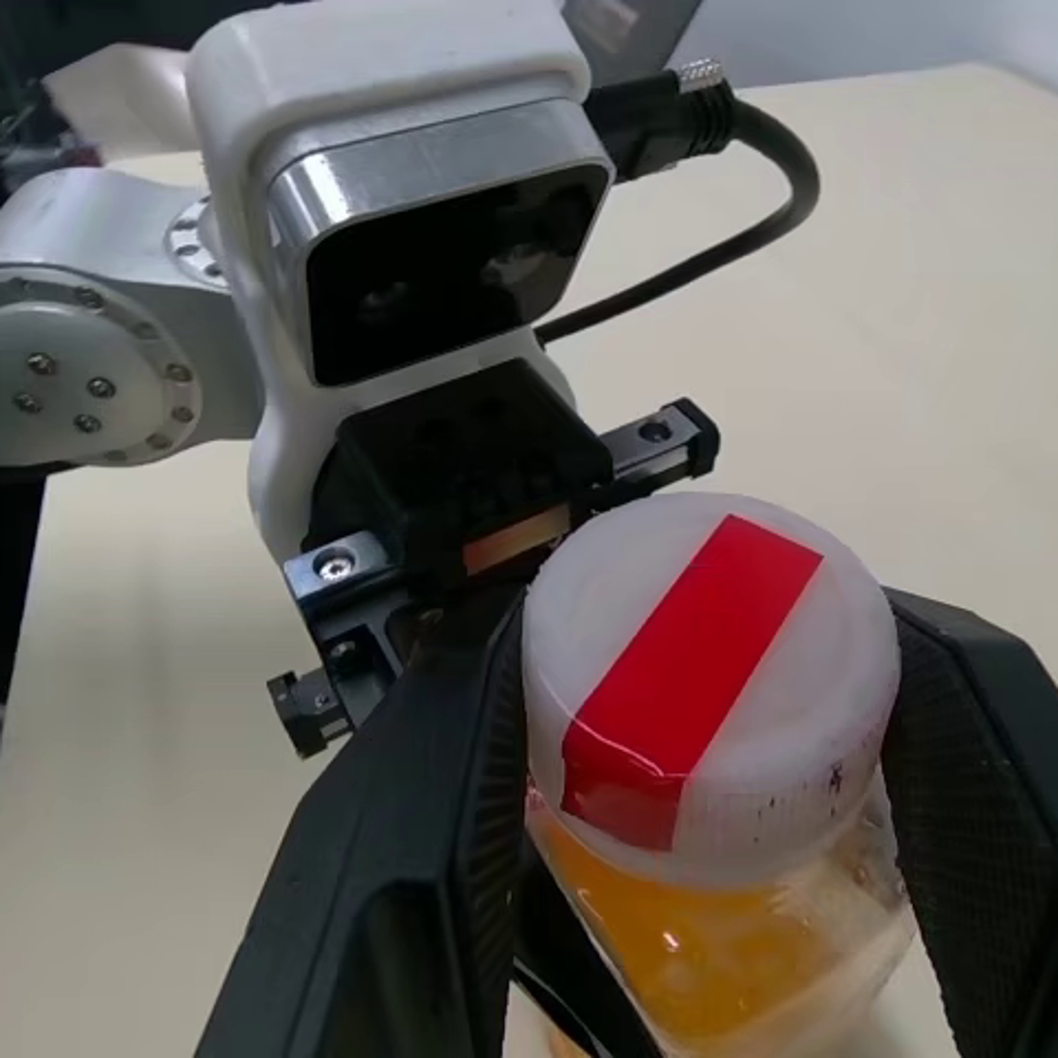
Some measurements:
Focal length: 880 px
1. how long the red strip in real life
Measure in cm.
~3.6 cm
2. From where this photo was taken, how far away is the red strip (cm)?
~8.0 cm
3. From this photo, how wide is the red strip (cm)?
~1.2 cm
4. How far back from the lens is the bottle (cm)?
~8.6 cm
